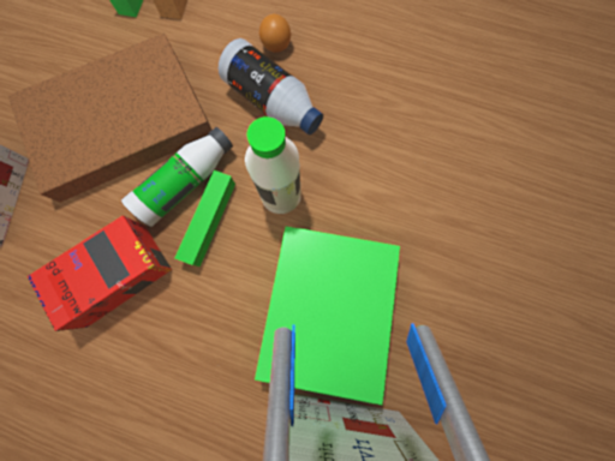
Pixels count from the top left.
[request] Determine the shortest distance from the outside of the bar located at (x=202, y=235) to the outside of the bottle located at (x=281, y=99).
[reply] 87mm
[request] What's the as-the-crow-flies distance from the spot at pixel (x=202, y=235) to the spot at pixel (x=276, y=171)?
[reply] 131mm
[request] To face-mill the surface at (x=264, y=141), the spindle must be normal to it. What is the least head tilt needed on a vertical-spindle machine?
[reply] 0°
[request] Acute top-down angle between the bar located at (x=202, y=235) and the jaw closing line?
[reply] 70°
